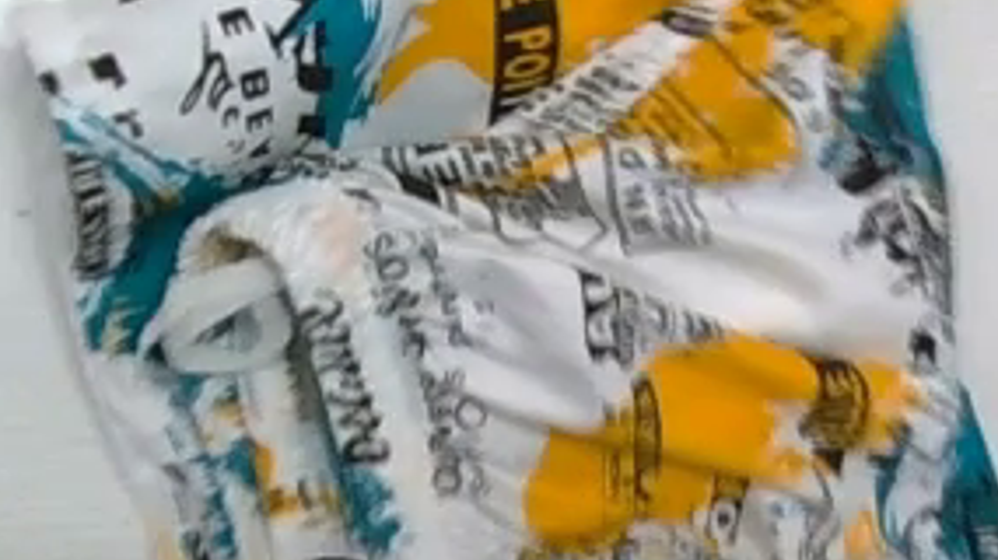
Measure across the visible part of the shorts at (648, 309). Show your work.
Actual size ≈ 24.4 cm
Edges: (146, 506), (946, 194)
Size in pixels = √((946 - 146)² + (506 - 194)²) = 859 px
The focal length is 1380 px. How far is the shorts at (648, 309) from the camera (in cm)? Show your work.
Depth = focal length · actual size / size in pixels = 1380 · 24.4 / 859 = 39.2 cm
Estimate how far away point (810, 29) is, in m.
0.374
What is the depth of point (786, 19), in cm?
37.3
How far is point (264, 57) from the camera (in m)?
0.315
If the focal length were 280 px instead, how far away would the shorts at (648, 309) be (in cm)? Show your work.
Depth = focal length · actual size / size in pixels = 280 · 24.4 / 859 = 8.0 cm
